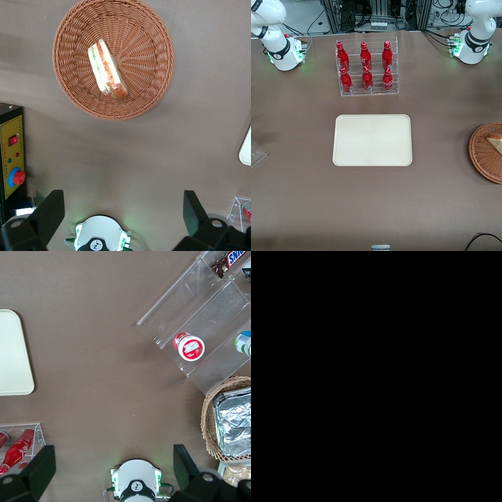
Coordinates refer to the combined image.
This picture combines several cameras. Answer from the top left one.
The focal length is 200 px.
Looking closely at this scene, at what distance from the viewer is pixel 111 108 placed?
21.99 inches

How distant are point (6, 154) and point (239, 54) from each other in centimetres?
67.1

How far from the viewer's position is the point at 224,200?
64.7 centimetres

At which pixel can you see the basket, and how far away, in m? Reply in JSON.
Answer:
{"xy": [146, 91], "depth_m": 0.543}

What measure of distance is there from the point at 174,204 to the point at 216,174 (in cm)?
17.8

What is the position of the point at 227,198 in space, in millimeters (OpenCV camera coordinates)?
(337, 242, 643)

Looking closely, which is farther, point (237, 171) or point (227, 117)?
point (237, 171)

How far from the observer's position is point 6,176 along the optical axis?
59.3 cm

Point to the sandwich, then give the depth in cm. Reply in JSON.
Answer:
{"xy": [106, 70], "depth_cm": 45.4}

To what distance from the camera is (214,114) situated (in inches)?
21.91

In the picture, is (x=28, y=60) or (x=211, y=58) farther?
(x=28, y=60)

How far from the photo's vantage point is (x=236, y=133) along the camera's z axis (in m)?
0.567

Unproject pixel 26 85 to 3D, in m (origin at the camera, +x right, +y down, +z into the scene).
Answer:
(-0.281, -0.112, 0.598)

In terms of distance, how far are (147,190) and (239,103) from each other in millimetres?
392

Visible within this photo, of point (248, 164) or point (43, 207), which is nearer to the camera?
point (43, 207)

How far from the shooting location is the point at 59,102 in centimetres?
60.3

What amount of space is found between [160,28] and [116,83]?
0.541 feet

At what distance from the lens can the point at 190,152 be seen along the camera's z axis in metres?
0.604

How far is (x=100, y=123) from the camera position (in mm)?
609
